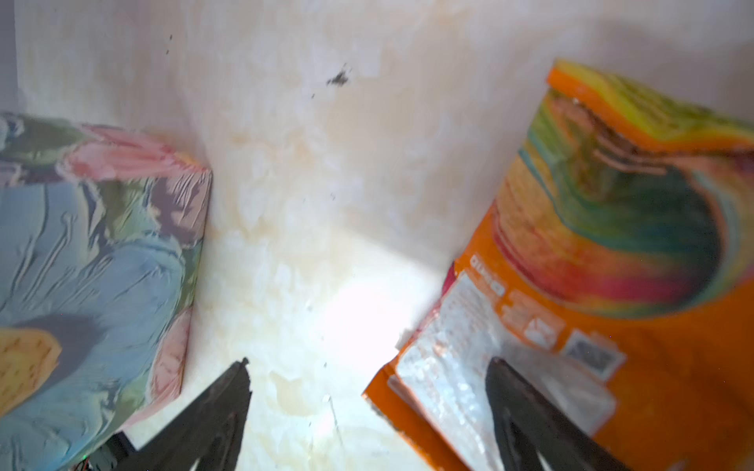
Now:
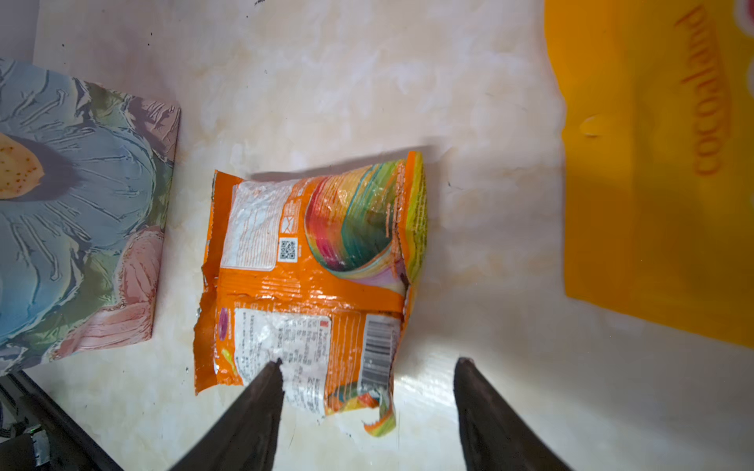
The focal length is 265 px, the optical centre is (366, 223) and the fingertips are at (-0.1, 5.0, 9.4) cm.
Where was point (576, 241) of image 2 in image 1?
out of view
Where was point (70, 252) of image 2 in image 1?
[100, 404]
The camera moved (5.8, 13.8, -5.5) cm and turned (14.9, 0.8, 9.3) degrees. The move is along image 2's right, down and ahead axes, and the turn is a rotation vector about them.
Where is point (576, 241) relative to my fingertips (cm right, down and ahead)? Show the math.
In image 1: out of view, so can't triangulate
Estimated depth ≈ 11.1 cm
Right of the camera = (x − centre x) × depth ÷ focal length = (576 − 366) × 11.1 ÷ 265 = 8.8 cm
Down from the camera = (y − centre y) × depth ÷ focal length = (241 − 223) × 11.1 ÷ 265 = 0.8 cm
Offset = (right, down, depth) − fingertips = (8.8, 0.8, 11.1) − (-0.1, 5.0, 9.4) = (8.9, -4.2, 1.7) cm
Between the fingers? no
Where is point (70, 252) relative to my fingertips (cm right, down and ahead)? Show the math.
In image 1: (100, 404)
Lens distortion: small
Corrected for the turn = (100, 404) rotated by (-14.9, -0.8, -9.3) degrees = (61, 596)
Parallax in y = 596 − 252 = 344 px
Pixels from centre = 596 − 223 = 373 px
Depth = (focal length × move down − pixels from centre × move ahead) ÷ parallax = (265 × 13.8 − 373 × (-5.5)) ÷ 344 = (3657 − (-2051.5)) ÷ 344 = 5708.5 ÷ 344 = 16.6 cm
Right of the camera = (x − centre x) × depth ÷ focal length = (70 − 366) × 16.6 ÷ 265 = -18.5 cm
Down from the camera = (y − centre y) × depth ÷ focal length = (252 − 223) × 16.6 ÷ 265 = 1.8 cm
Offset = (right, down, depth) − fingertips = (-18.5, 1.8, 16.6) − (-0.1, 5.0, 9.4) = (-18.4, -3.2, 7.2) cm
Between the fingers? no
